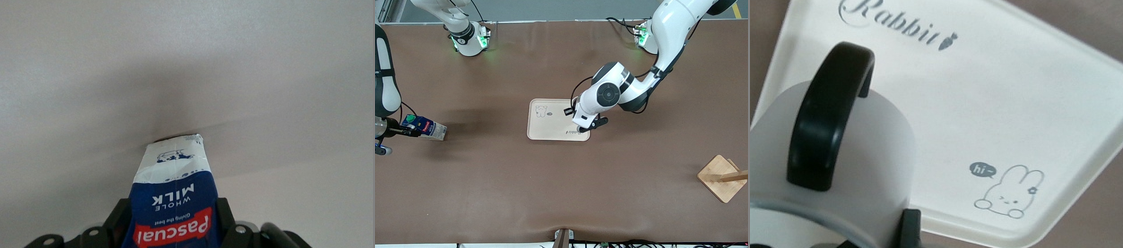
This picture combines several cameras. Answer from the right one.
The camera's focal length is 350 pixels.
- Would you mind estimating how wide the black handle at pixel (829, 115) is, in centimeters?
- 1.6 centimeters
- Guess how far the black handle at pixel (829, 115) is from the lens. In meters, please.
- 0.112 meters
